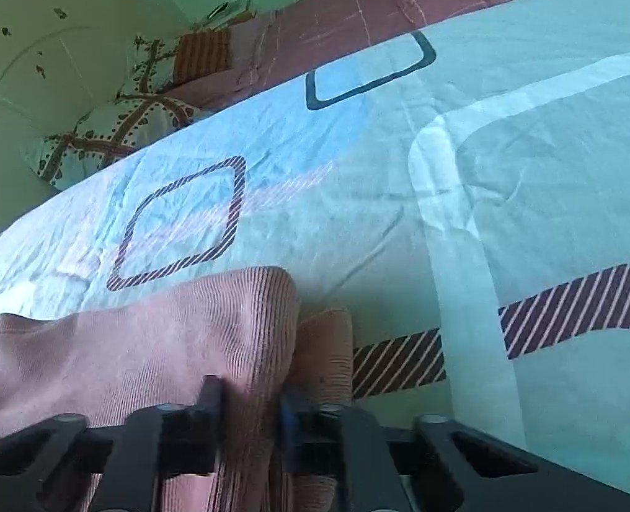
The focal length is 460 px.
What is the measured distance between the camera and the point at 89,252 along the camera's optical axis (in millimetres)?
343

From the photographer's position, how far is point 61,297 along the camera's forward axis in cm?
31.6

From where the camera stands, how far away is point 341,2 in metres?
1.350

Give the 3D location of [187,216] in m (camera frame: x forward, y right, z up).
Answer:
(0.312, -0.088, 0.028)

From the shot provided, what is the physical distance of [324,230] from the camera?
0.793 feet

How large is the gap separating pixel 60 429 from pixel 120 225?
0.978ft

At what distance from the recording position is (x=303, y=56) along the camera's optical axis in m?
1.176

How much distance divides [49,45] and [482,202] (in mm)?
1337

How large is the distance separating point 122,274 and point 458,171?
22.5cm

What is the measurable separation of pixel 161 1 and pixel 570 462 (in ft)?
7.493

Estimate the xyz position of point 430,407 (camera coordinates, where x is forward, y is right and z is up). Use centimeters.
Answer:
(15.6, 4.2, -5.3)

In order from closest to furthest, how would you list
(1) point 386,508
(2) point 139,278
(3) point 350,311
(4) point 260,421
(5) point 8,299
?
1. (1) point 386,508
2. (4) point 260,421
3. (3) point 350,311
4. (2) point 139,278
5. (5) point 8,299

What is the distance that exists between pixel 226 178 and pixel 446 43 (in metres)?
0.193

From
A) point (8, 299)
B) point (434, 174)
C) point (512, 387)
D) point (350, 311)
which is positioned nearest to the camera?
point (512, 387)

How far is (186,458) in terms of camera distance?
0.090 metres

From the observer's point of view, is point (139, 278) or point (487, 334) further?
point (139, 278)

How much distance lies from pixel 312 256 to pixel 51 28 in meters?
1.346

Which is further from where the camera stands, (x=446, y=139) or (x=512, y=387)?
(x=446, y=139)

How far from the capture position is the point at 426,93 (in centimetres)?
28.0

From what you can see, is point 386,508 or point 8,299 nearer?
point 386,508

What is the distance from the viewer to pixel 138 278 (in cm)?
28.8

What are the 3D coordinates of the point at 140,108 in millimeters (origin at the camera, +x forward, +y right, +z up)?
(1019, -410, 360)

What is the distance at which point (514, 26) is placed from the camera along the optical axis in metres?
0.286
